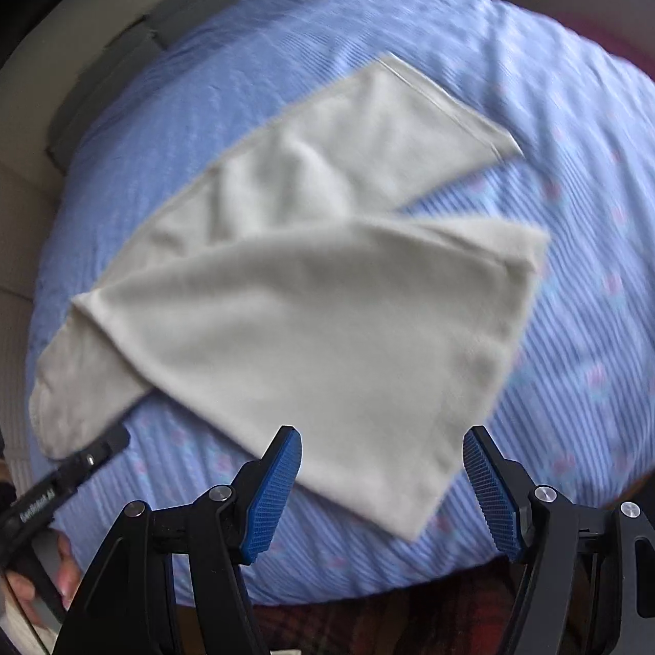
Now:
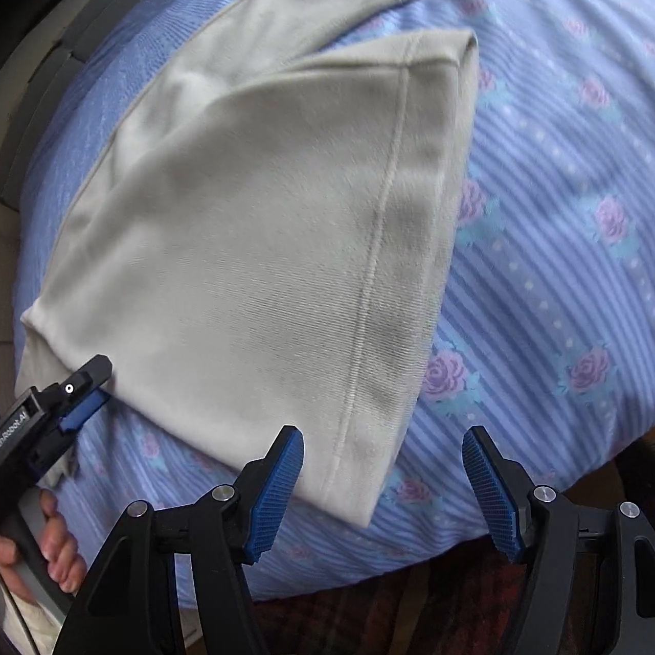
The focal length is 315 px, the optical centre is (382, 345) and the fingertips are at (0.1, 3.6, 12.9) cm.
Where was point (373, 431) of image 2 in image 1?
[433, 482]
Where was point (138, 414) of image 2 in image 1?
[223, 437]
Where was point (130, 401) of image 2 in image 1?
[221, 427]
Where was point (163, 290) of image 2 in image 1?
[280, 355]
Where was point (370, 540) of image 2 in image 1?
[399, 557]
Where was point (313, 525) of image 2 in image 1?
[361, 541]
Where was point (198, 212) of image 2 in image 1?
[327, 306]
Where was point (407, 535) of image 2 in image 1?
[424, 556]
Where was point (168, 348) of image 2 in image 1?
[276, 400]
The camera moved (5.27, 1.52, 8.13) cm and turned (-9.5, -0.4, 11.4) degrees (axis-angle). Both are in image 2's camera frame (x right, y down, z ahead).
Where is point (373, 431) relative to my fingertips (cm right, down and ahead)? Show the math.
Match in image 1: (433, 482)
Lens distortion: too large to triangulate
Estimated depth ≈ 11.9 cm
Right of the camera = (x - centre x) * depth / focal length = (373 - 382) * 11.9 / 315 = -0.3 cm
Down from the camera = (y - centre y) * depth / focal length = (431 - 345) * 11.9 / 315 = 3.2 cm
From the fingertips = (right, down, depth) - fingertips = (-0.3, 3.2, 11.9) - (0.1, 3.6, 12.9) = (-0.4, -0.4, -1.0) cm
If I closed now, would that point be between the fingertips? yes
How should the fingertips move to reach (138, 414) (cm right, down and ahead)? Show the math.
Match in image 1: (223, 437)
Lens distortion: too large to triangulate
Estimated depth ≈ 17.8 cm
Right of the camera ≈ -18.1 cm
Down from the camera ≈ 5.1 cm
From the fingertips = (right, down, depth) - fingertips = (-18.1, 5.1, 17.8) - (0.1, 3.6, 12.9) = (-18.2, 1.5, 4.9) cm
If I closed now, would that point be between the fingertips? no
